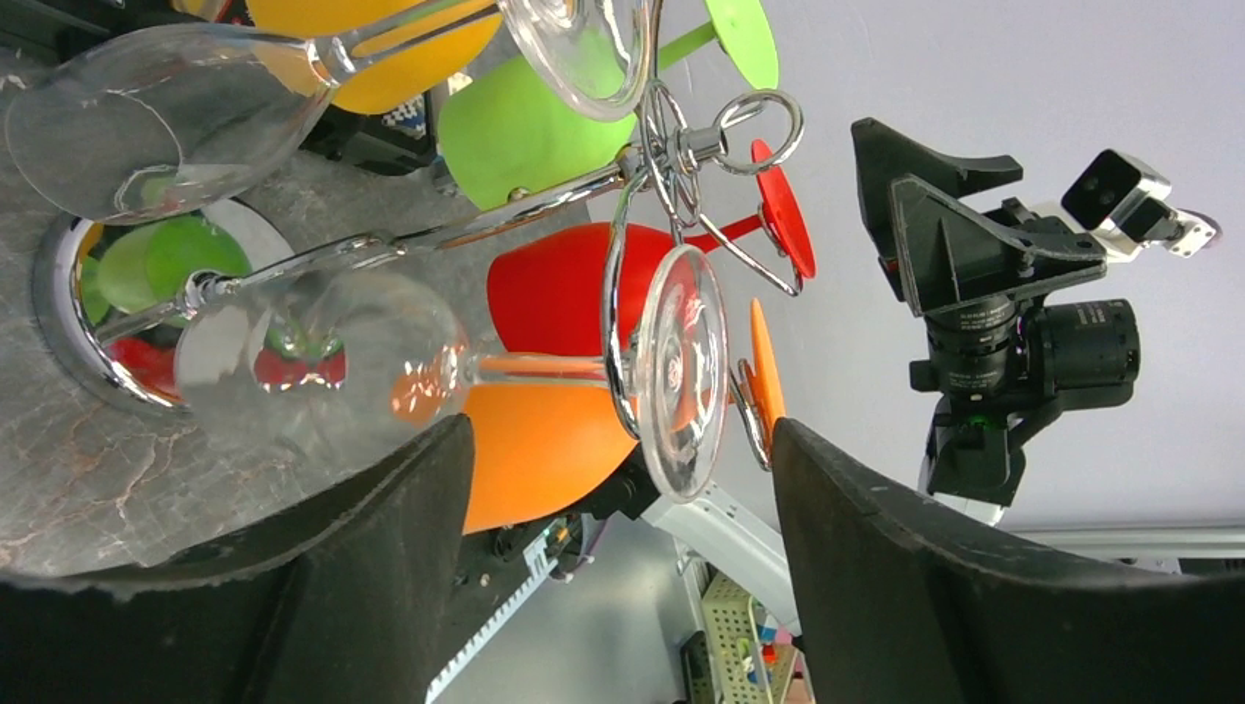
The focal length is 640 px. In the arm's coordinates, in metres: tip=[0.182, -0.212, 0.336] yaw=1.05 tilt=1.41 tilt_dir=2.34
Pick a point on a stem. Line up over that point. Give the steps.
Stem: at (702, 35)
Going straight down, the gripper lands at: (18, 517)
Offset right in the image: about 0.077 m
Offset up in the image: about 0.200 m
Image right, in the arm's axes = (cos(yaw), sin(yaw)) = (cos(1.05), sin(1.05)) = (0.498, 0.867)
Image up, in the arm's axes = (-sin(yaw), cos(yaw)) = (-0.867, 0.498)
Move = offset right * image right + offset up * image up = 0.077 * (0.498, 0.867) + 0.200 * (-0.867, 0.498) = (-0.135, 0.166) m
Goal = tip + move = (0.182, -0.212) + (-0.135, 0.166) = (0.047, -0.046) m
Distance to move = sqrt((-0.135)^2 + 0.166^2) = 0.214 m
Lined up to begin with (within 0.02 m)? 0.214 >= 0.02, so no
